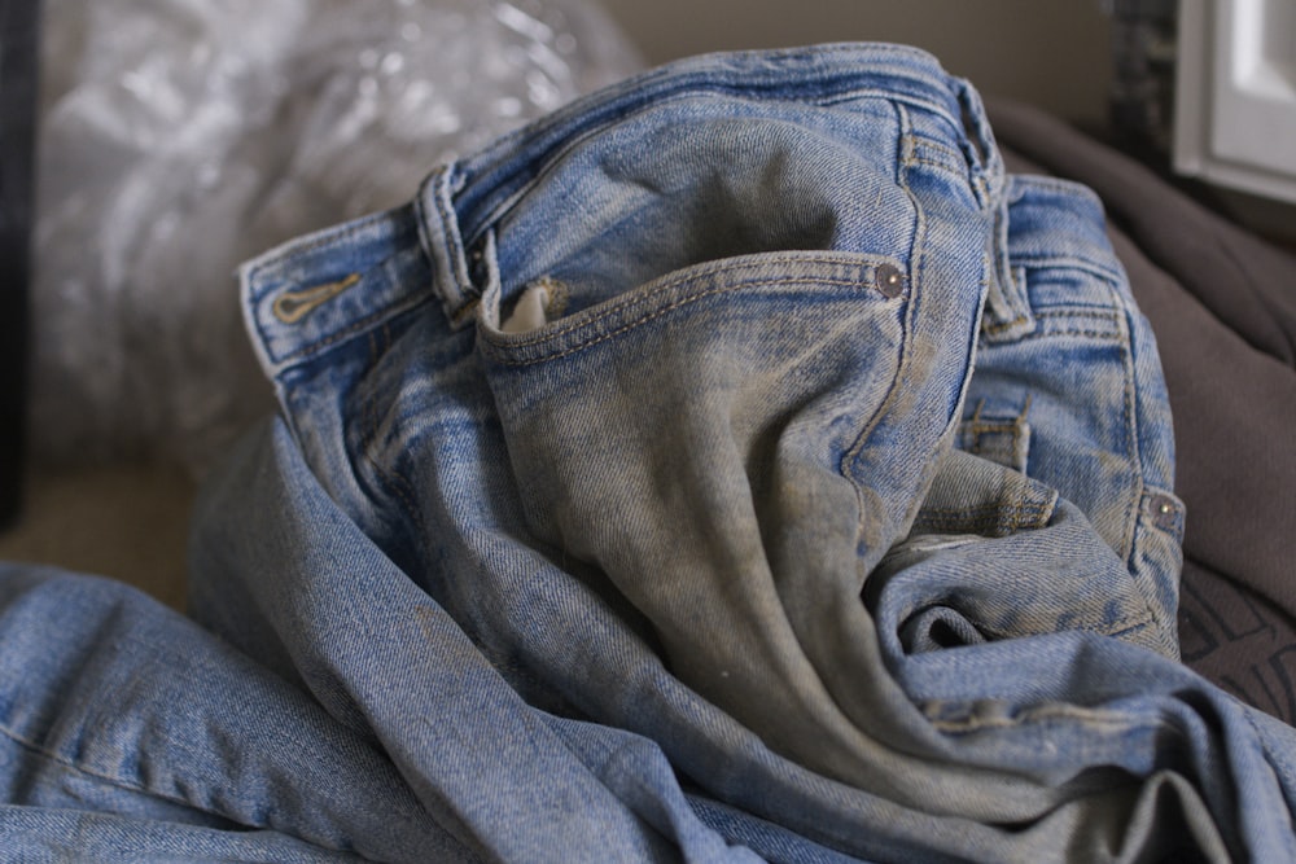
Q1. depth from camera for the belt loop seen at (x=446, y=245)
In mm, please. Roughly is fine. Return JSON.
A1. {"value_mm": 616}

Q2. Width across the belt loop seen at (x=446, y=245), please. In mm, please. Roughly is fine. Return JSON.
A2. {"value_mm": 14}

Q3. If you measured the belt loop seen at (x=446, y=245) with a tape, what would you get along its longest side in mm? Roughly is fine. Return JSON.
A3. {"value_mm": 53}

